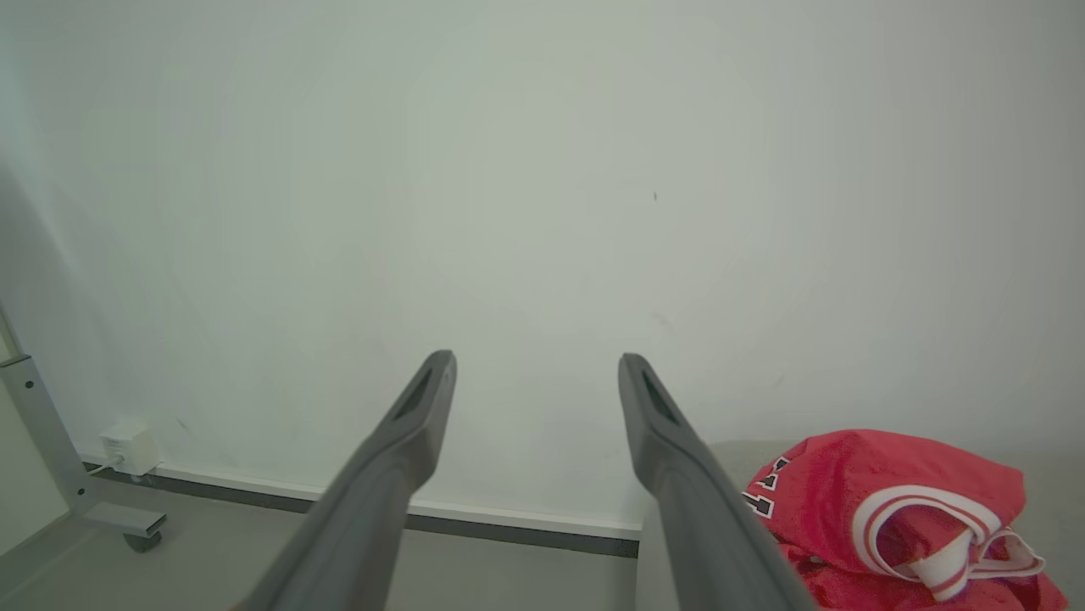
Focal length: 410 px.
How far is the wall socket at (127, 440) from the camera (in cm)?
84.3
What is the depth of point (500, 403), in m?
0.655
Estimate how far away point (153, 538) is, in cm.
73.6
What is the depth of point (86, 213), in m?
0.670
